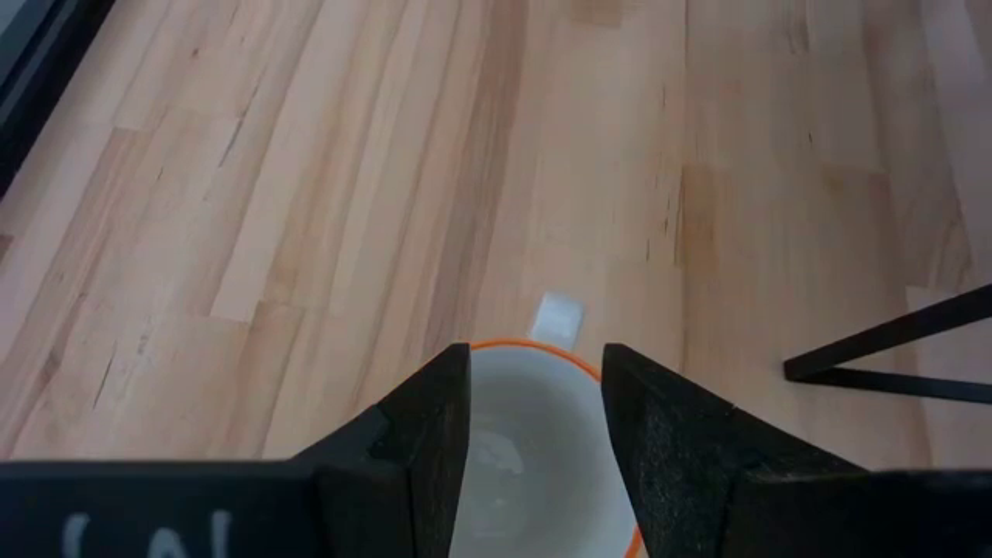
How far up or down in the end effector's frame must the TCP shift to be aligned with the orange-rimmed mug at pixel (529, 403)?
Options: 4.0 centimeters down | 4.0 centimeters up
4.0 centimeters down

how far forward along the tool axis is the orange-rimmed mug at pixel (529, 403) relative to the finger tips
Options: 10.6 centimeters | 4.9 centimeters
4.9 centimeters

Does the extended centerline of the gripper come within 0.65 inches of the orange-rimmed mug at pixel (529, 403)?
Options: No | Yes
No

